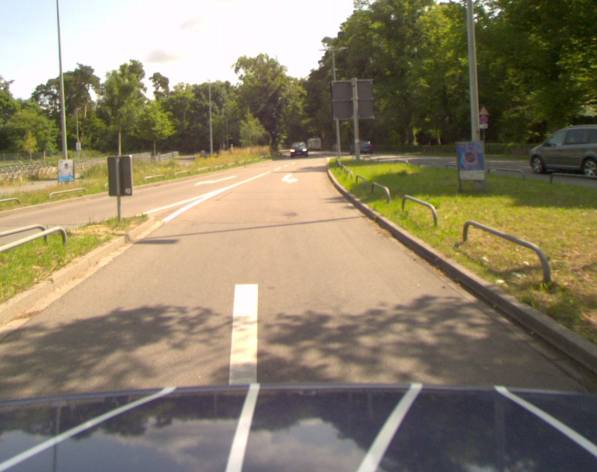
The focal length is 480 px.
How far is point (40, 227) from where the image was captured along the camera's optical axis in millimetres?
10348

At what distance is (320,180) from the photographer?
20.4 metres

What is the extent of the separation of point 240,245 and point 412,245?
2671 millimetres

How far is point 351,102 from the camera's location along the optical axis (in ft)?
87.7

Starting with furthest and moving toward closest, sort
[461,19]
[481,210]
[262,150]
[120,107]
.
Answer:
[262,150] → [461,19] → [120,107] → [481,210]

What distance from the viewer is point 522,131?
3707cm

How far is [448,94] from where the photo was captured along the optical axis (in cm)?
4568

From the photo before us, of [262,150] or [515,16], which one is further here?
[262,150]

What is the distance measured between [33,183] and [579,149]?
2350 centimetres

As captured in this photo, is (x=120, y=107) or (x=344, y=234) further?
(x=120, y=107)

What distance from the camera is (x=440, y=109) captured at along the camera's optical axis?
45.4 metres

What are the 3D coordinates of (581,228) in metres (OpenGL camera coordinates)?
(4.17, 0.18, -7.68)

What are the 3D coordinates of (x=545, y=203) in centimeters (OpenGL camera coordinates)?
(493, 73, -1024)

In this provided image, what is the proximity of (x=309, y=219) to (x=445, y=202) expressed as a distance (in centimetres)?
301

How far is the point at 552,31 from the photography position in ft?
89.0

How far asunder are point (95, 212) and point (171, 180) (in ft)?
31.2

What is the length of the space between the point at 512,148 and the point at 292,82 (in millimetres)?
32941

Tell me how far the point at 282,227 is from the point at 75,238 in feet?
12.4

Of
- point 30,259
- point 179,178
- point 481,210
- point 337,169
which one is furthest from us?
point 337,169

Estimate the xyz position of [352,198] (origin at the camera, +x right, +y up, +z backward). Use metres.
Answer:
(1.38, 1.05, -13.03)

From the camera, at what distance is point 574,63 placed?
26.4 metres

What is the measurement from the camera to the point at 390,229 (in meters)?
8.65

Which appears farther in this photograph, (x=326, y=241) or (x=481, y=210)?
(x=481, y=210)
